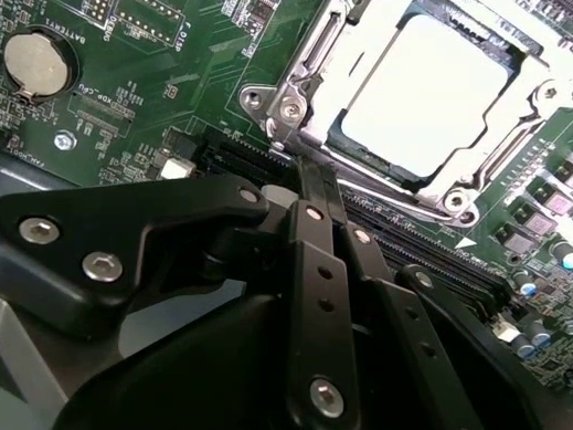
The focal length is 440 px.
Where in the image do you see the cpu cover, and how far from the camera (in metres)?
(338, 53), 0.134 metres

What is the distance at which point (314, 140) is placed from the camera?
0.484 ft

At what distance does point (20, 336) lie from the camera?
0.066 m

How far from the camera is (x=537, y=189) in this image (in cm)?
16.6

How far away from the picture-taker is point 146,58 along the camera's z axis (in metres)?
0.141

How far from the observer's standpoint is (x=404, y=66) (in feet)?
0.441

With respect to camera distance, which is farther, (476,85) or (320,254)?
(476,85)

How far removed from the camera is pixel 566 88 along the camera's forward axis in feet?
0.466

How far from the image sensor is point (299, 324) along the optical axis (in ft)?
0.249

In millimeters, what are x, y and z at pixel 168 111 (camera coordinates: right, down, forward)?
(-41, -36, 150)

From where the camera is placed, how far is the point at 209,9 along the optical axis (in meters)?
0.133

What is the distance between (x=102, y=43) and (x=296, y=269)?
0.336 feet

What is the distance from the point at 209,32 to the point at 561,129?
0.125 meters

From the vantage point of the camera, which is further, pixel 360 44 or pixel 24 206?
pixel 360 44

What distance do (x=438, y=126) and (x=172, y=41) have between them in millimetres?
91

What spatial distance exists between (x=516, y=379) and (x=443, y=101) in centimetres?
8.6

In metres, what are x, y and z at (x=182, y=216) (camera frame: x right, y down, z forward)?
(-0.022, 0.000, 0.093)

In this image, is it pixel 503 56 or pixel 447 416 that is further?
pixel 503 56
